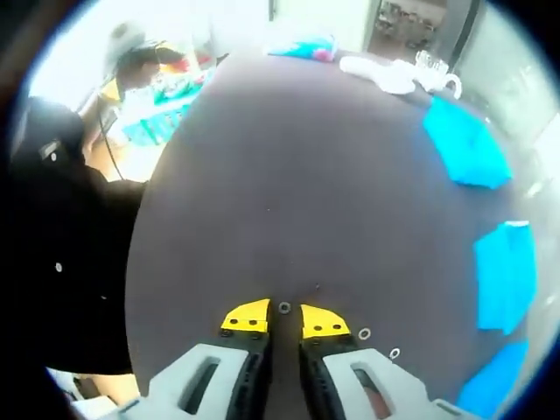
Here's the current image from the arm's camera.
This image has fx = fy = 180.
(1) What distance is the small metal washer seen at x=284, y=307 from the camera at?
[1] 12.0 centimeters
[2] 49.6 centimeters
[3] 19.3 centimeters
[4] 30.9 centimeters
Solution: 1
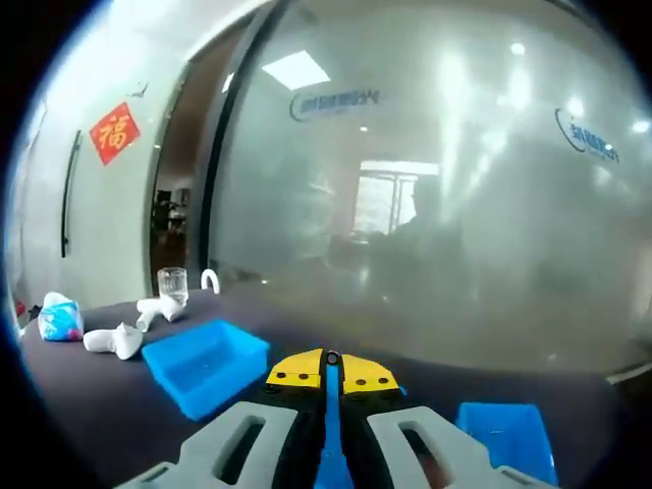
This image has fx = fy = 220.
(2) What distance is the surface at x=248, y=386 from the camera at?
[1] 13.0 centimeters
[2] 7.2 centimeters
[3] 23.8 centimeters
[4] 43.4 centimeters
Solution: 3
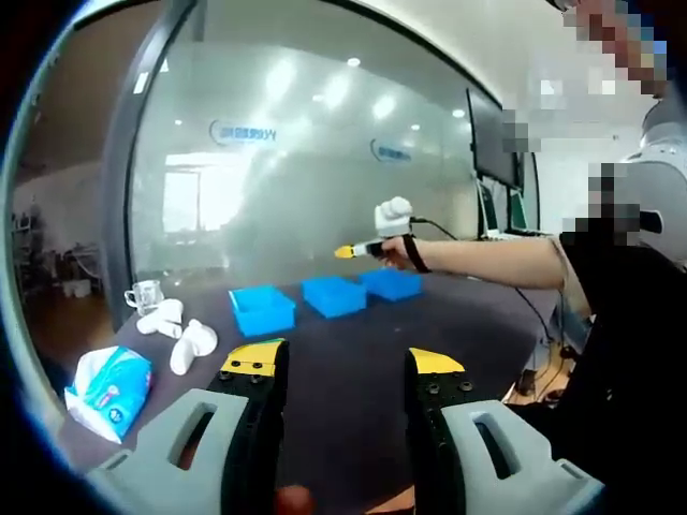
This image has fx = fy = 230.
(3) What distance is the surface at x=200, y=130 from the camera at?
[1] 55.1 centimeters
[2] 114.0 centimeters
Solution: 1
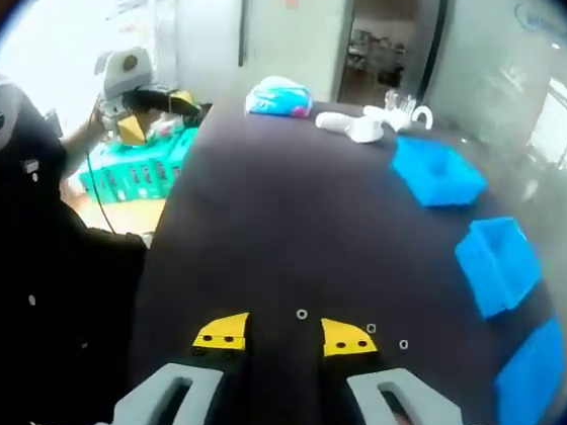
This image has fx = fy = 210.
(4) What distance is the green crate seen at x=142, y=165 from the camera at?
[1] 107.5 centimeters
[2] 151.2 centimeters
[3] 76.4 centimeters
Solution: 1
